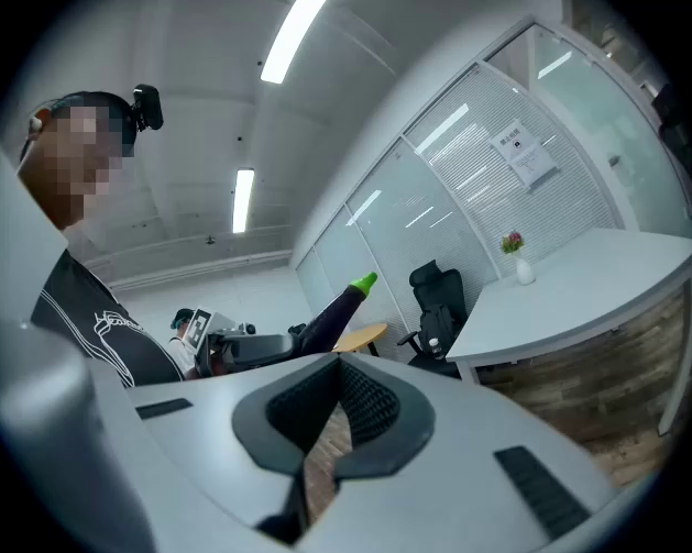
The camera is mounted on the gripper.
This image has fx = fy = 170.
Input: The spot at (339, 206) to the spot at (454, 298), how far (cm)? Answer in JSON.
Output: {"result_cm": 198.2}
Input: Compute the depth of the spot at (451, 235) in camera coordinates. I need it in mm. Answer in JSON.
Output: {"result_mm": 1378}
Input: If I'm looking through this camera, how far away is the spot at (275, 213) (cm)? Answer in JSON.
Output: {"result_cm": 371.4}
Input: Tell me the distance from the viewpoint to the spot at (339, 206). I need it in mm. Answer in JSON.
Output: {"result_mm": 2406}
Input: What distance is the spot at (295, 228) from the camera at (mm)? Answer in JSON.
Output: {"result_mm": 3695}
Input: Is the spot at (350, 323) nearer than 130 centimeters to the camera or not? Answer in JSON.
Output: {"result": false}
